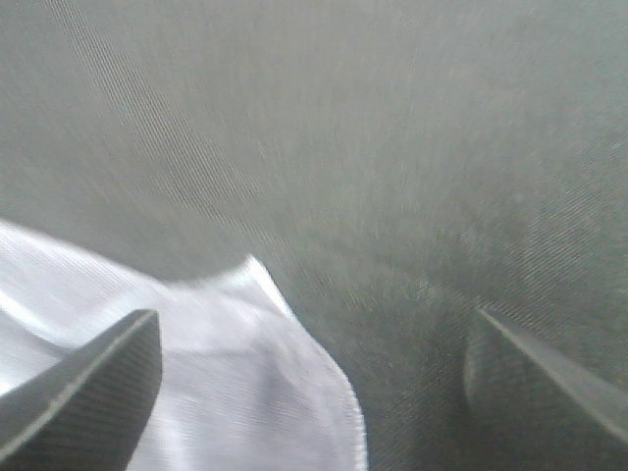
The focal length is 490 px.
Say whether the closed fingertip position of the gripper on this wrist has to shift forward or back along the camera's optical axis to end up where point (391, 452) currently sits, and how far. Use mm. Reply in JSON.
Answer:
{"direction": "forward", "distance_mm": 86}

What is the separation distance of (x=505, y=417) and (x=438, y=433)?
11.8 cm

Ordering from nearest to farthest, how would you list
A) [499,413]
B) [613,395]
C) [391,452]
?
[613,395] → [499,413] → [391,452]

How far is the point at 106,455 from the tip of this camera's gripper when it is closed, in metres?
0.05

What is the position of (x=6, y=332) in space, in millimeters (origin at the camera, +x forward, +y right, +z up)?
(212, -131, -49)

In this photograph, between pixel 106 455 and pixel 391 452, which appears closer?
pixel 106 455

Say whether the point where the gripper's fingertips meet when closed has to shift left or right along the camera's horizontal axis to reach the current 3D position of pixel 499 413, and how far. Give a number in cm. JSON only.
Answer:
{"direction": "right", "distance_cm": 4.0}

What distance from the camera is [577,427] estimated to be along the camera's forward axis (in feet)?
0.25

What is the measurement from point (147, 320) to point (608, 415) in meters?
0.09

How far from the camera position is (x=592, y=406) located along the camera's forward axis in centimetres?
7.6

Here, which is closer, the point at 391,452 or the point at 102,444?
the point at 102,444

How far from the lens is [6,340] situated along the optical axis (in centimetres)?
21.0

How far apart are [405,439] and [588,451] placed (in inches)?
5.77

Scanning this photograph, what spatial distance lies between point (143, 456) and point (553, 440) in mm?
168

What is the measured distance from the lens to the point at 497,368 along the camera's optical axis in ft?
0.35

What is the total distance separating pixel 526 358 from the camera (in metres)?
0.09

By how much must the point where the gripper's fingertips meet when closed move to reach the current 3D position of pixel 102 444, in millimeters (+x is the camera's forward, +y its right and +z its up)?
(-30, -39, -10)

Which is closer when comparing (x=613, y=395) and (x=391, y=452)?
(x=613, y=395)

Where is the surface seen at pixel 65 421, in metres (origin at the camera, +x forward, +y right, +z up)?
(0.076, -0.038, -0.031)

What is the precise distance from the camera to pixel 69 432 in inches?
3.05

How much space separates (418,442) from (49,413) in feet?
0.56

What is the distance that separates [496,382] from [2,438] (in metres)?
0.09

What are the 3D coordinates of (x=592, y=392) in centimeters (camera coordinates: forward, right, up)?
(8.2, 4.6, -2.9)

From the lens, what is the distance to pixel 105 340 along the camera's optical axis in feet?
0.33

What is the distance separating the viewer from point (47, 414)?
0.07 m

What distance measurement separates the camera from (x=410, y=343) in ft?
0.75

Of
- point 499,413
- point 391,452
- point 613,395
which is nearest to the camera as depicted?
point 613,395
